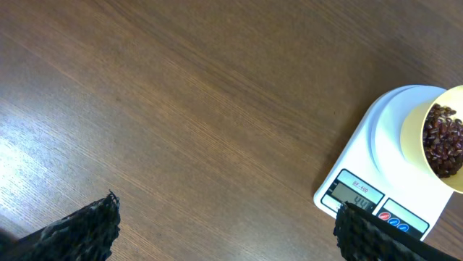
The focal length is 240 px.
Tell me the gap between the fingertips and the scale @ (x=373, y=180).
0.285m.
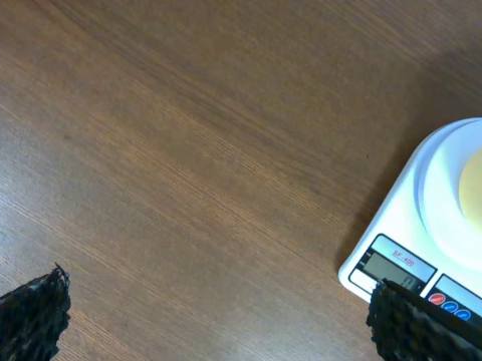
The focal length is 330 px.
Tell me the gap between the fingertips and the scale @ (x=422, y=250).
0.285m.
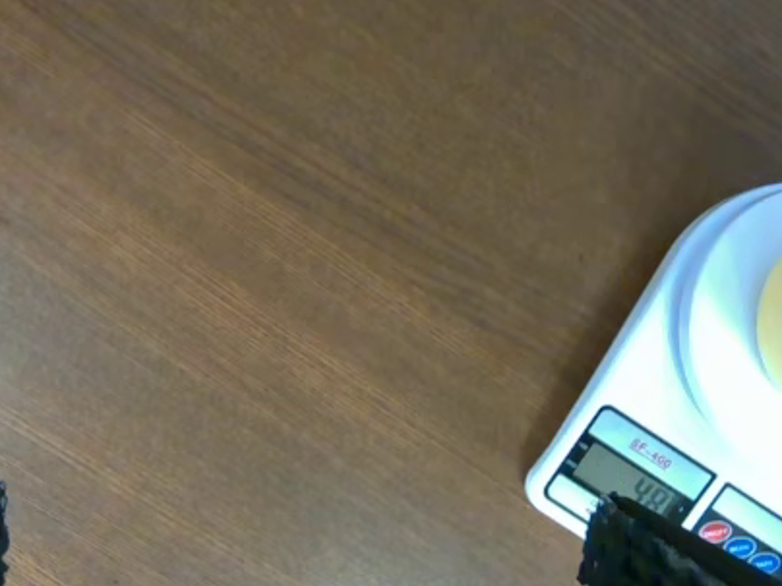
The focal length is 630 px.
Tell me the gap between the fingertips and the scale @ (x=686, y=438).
0.285m.
